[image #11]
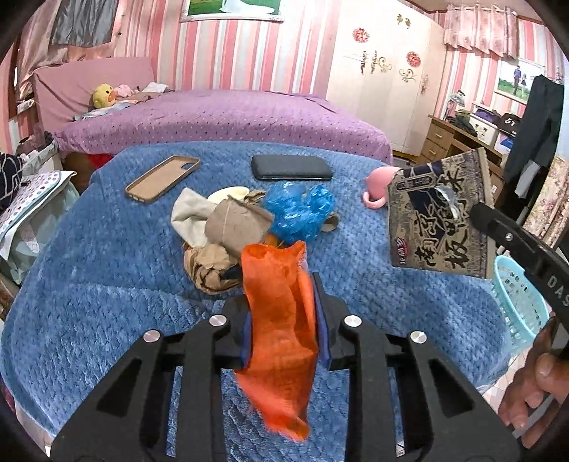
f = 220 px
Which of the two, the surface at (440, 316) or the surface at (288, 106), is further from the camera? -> The surface at (288, 106).
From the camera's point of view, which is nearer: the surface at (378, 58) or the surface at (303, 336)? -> The surface at (303, 336).
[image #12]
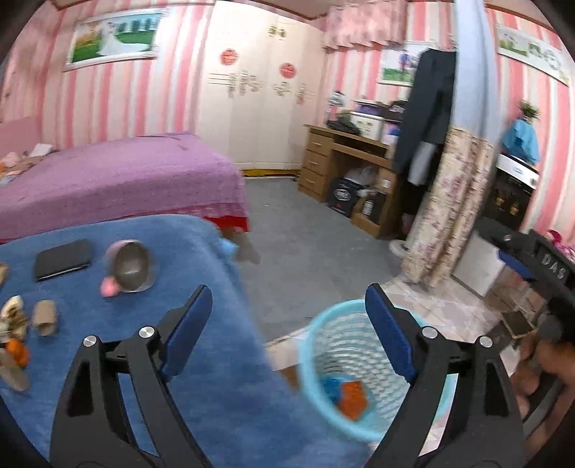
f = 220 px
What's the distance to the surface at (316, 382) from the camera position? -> Approximately 21 cm.
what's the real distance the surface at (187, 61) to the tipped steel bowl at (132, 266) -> Approximately 293 cm.
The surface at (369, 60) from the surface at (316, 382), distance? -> Approximately 285 cm.
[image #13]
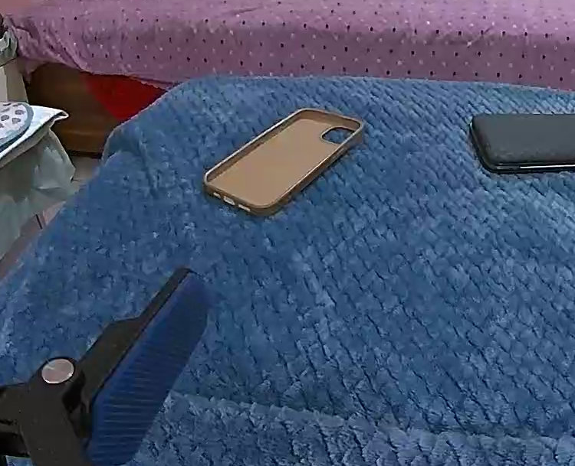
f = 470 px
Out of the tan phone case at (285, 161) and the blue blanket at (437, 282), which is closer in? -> The blue blanket.
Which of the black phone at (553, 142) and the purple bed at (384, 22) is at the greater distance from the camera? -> The purple bed.
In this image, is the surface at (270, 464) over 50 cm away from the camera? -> No.
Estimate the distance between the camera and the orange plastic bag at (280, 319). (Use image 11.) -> Approximately 9 cm.
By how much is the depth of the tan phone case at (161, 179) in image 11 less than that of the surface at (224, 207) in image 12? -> 76 cm.
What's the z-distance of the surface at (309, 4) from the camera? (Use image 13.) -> Approximately 104 cm.
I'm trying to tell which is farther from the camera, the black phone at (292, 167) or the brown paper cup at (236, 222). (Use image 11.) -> The black phone.
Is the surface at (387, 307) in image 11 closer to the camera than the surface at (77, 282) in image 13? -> Yes.
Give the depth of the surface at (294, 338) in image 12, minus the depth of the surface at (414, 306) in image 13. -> 54 cm.
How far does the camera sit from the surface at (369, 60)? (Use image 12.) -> Approximately 189 cm.
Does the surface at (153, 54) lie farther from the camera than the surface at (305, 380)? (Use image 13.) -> Yes.
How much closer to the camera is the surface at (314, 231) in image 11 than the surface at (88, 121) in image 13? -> 107 cm.
